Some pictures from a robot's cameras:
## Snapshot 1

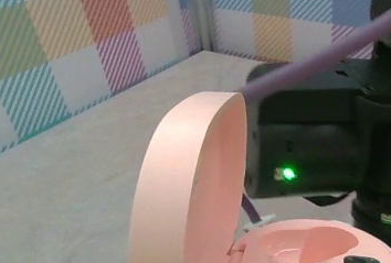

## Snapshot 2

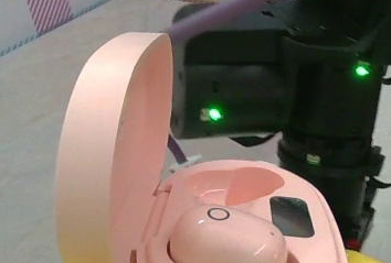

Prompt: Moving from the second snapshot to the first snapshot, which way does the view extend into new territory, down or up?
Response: up

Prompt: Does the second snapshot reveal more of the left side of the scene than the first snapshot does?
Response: no

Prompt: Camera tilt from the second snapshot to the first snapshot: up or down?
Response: up

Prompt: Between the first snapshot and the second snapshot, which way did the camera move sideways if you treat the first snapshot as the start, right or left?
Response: right

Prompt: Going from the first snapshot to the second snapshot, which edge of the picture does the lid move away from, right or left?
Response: right

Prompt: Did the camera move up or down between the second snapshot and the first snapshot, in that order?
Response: up

